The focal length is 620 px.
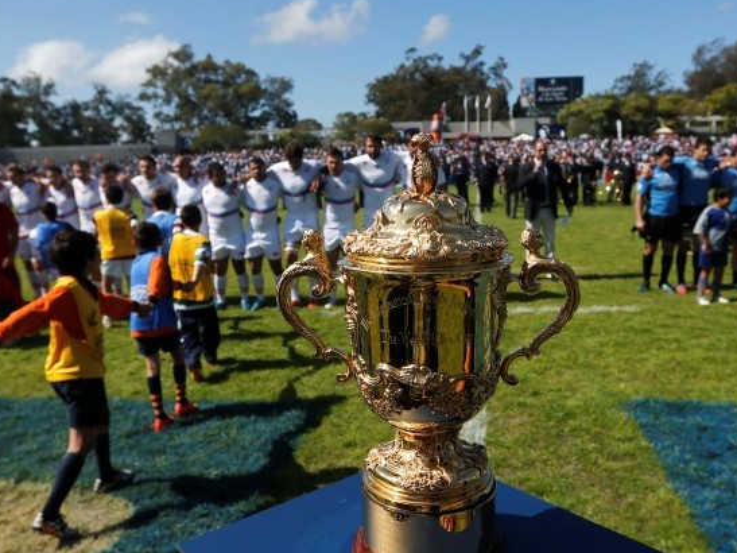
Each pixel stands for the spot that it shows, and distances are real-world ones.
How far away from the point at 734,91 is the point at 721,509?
7448 cm

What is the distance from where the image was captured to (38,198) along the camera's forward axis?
12569mm

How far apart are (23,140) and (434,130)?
8414 cm

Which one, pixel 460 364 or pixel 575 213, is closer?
pixel 460 364

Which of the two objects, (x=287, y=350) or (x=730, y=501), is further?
(x=287, y=350)

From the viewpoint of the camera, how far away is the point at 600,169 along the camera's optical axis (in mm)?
25806

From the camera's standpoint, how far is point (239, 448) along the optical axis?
4.96 meters

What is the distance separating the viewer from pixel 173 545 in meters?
3.78

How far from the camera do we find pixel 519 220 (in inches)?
704

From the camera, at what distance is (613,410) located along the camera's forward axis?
518 cm

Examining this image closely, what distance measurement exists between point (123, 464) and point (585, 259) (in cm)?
986

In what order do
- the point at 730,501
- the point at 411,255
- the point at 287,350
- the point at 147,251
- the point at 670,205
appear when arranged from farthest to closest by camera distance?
the point at 670,205 > the point at 287,350 > the point at 147,251 > the point at 730,501 > the point at 411,255

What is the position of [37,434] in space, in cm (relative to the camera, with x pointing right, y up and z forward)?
(-289, -139, 556)

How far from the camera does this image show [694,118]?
229ft

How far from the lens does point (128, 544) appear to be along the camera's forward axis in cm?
382

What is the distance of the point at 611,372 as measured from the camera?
6.11 metres

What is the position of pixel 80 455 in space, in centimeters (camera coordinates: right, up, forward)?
(-179, -112, 394)

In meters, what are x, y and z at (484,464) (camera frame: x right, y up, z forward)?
(0.32, -0.51, 1.65)

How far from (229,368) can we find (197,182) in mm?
8242

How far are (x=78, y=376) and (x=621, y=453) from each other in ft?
12.4

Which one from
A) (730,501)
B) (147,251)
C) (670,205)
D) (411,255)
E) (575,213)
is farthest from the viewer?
(575,213)

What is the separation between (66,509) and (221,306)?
230 inches

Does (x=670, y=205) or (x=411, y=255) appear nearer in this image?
(x=411, y=255)
